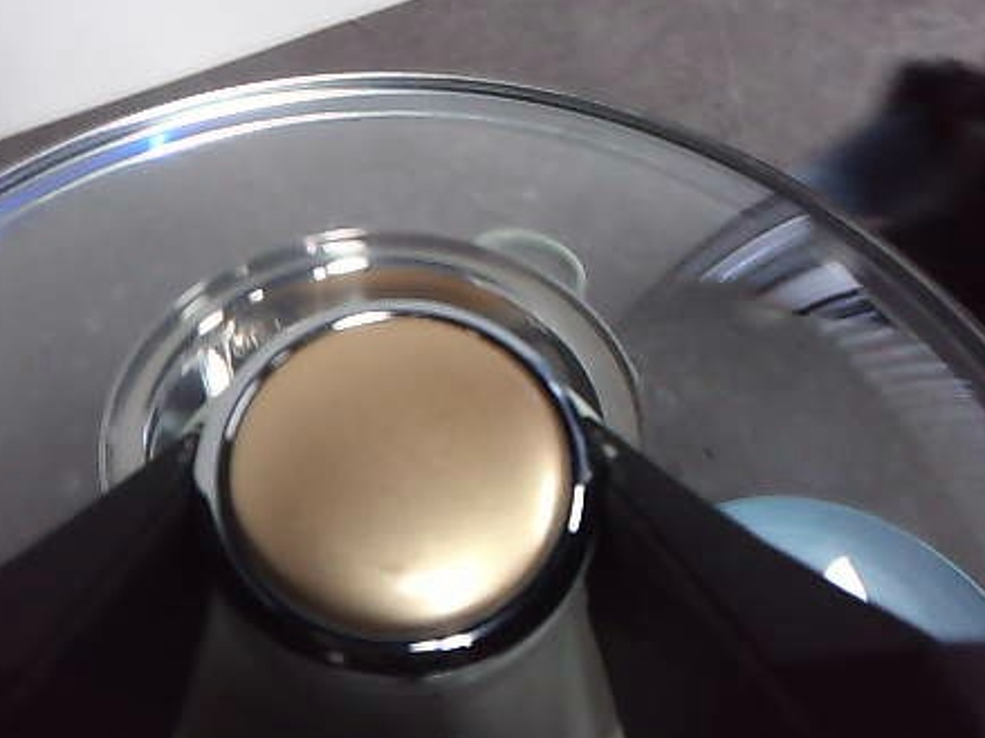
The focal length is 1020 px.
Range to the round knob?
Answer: About 99mm from the camera.
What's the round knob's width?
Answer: About 34mm, judging by the image.
